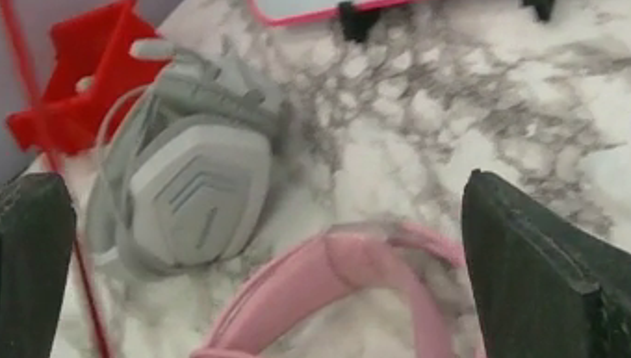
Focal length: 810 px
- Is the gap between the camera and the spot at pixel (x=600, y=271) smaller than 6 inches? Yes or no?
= yes
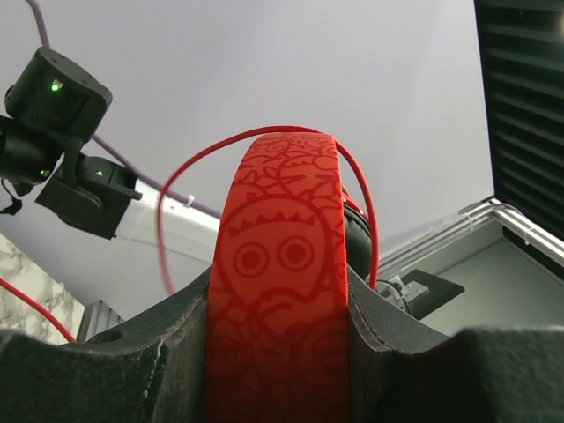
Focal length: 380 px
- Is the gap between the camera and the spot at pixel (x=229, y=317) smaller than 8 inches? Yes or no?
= yes
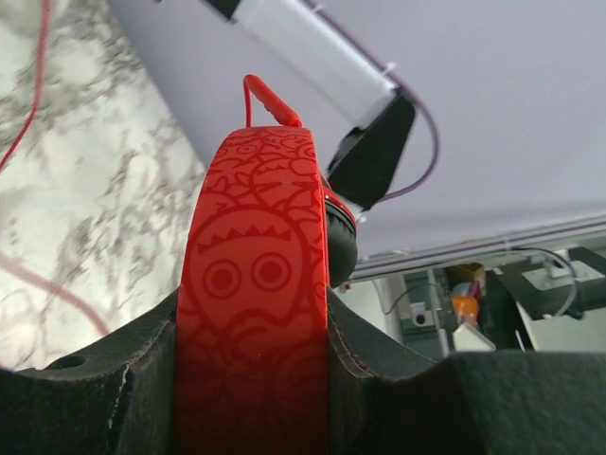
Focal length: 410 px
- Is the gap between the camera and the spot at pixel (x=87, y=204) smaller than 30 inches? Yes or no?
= yes
